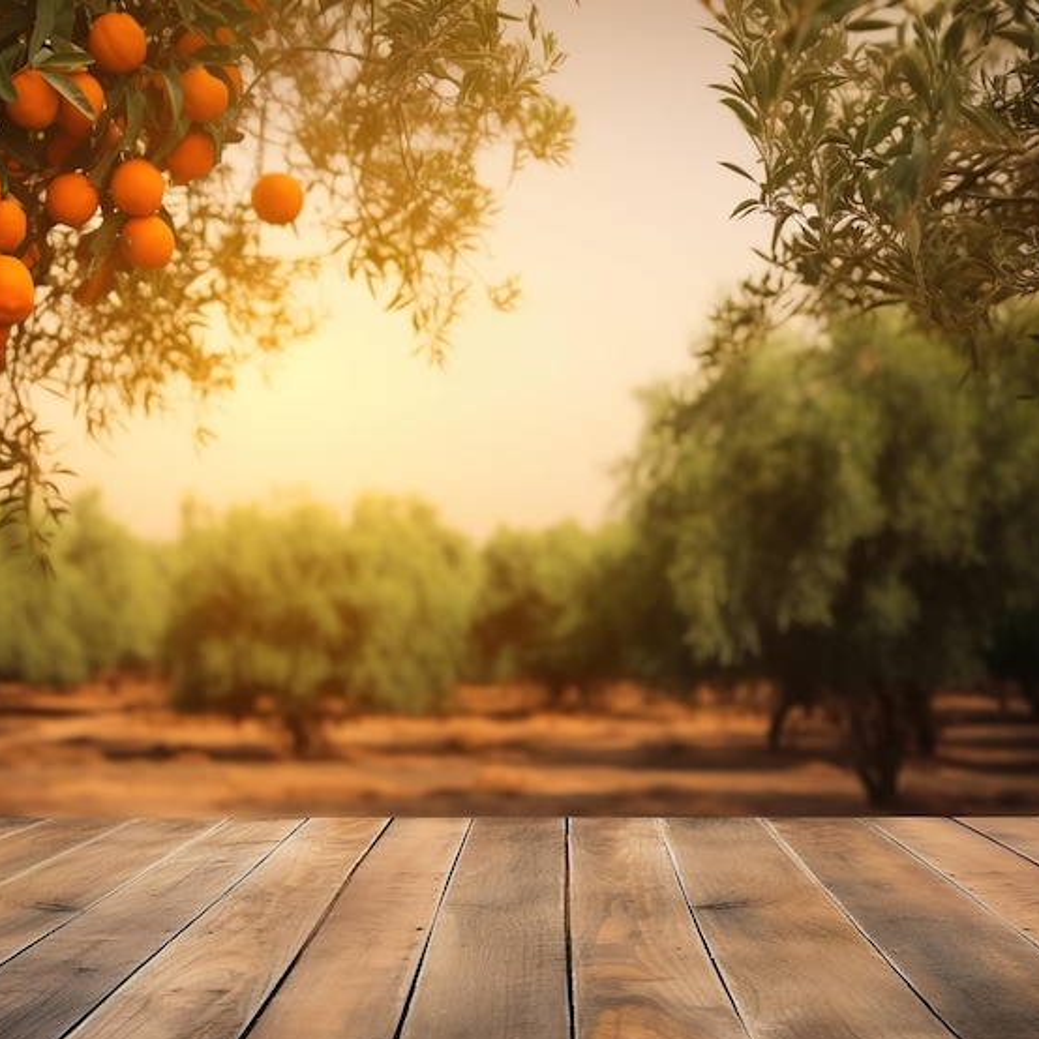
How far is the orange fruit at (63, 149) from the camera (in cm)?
134.0
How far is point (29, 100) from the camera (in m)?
1.253
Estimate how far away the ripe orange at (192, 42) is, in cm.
134.6
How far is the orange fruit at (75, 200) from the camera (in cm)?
133.2
